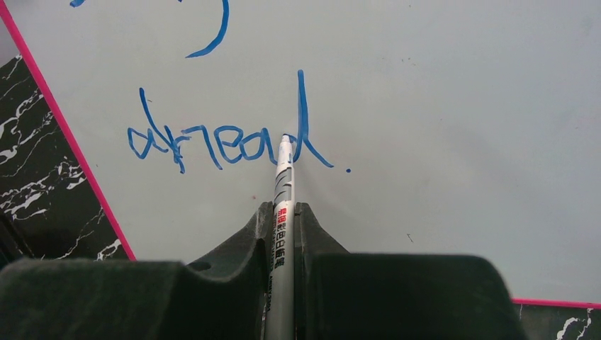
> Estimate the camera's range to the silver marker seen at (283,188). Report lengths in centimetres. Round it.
about 15cm
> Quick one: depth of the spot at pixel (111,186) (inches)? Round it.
about 9in
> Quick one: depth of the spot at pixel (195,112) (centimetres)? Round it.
about 19cm
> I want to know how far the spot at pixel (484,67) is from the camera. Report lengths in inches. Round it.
about 6in
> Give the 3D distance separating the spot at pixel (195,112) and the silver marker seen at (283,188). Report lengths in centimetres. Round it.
about 8cm
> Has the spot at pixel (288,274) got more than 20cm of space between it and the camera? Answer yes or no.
no
